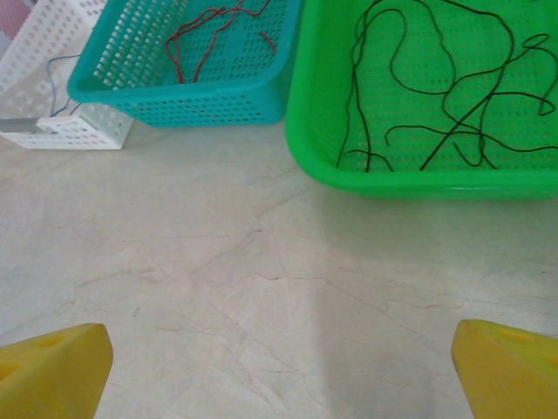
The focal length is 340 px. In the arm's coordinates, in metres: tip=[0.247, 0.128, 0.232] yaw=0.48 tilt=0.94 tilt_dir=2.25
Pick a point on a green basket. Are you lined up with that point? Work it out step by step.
Green basket: at (392, 183)
Where the gripper would land if lowered vertically: (349, 364)
Gap right in the image: about 0.048 m
Gap up in the image: about 0.110 m
Image right, in the arm's axes = (cos(yaw), sin(yaw)) = (cos(0.48), sin(0.48)) = (0.887, 0.462)
Image up, in the arm's axes = (-sin(yaw), cos(yaw)) = (-0.462, 0.887)
Move = gap right * image right + gap up * image up = 0.048 * (0.887, 0.462) + 0.110 * (-0.462, 0.887) = (-0.008, 0.120) m
Goal = tip + move = (0.247, 0.128) + (-0.008, 0.120) = (0.239, 0.248) m
Distance to move = sqrt((-0.008)^2 + 0.120^2) = 0.120 m
Lined up (within 0.02 m)? 0.120 >= 0.02, so no
